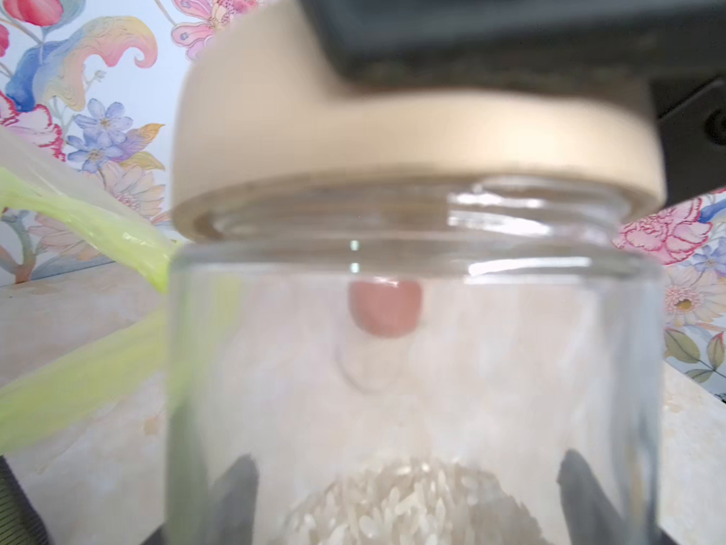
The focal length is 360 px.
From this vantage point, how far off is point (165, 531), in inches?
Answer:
2.9 in
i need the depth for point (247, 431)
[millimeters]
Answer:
63 mm
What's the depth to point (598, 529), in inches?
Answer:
2.8 in
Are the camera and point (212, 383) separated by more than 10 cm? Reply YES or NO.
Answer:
NO
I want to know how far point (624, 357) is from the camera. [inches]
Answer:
2.4 in
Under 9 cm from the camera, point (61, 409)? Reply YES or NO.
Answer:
NO
